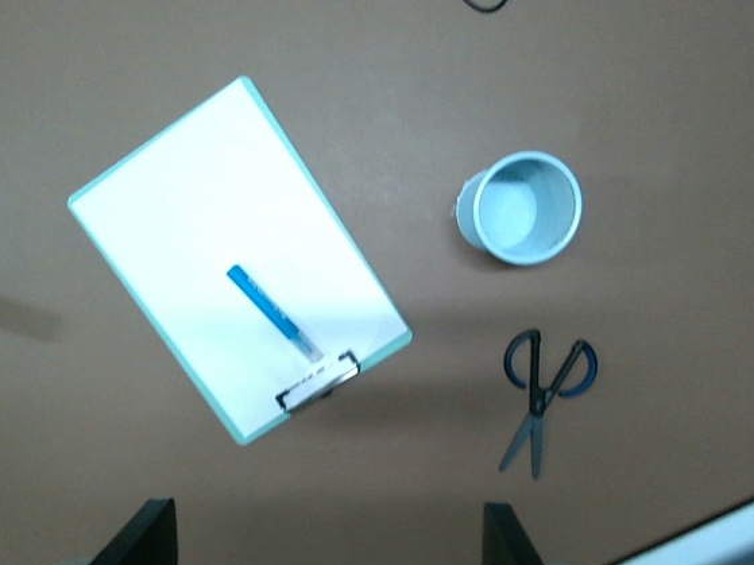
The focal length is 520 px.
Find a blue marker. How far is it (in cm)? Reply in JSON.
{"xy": [238, 275], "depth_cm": 52.3}
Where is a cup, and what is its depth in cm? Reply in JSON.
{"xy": [519, 205], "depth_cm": 51.5}
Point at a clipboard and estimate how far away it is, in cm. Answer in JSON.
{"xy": [217, 194], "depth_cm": 52.2}
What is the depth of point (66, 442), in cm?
56.8
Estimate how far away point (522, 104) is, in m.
0.507
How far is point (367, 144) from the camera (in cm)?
51.5
